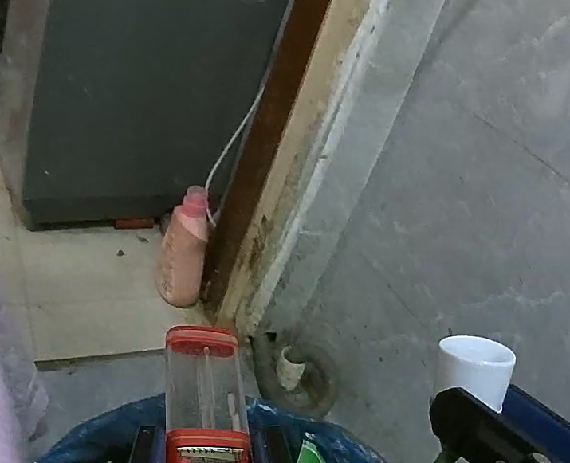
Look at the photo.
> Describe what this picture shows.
A wrist or gripper camera looks down past a clear, red-edged part and a white cup-like object toward dark blue plastic, with a pink bottle standing by a wooden door frame and a large dark grey object behind.
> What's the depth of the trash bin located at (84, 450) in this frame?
0.23m
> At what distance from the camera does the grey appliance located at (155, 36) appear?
0.87m
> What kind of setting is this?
It is an indoor corner by a doorway, with grey walls and a light tiled floor.
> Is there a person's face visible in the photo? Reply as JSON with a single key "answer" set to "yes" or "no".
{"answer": "no"}
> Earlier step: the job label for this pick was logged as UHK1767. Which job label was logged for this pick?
UHK1767
